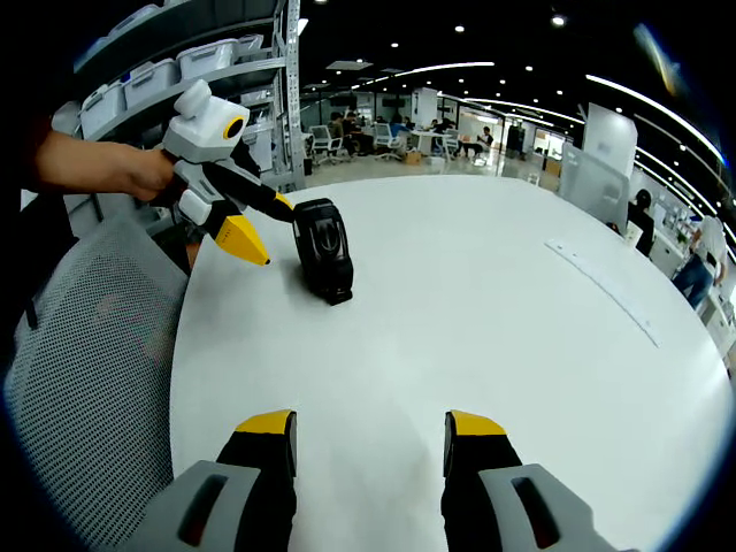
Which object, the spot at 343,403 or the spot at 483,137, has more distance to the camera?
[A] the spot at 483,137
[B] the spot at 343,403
A
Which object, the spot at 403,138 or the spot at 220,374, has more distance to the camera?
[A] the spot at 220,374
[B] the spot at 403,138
B
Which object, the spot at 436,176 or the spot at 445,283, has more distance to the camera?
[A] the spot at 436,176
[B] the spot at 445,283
A
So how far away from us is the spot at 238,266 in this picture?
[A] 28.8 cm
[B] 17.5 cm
A
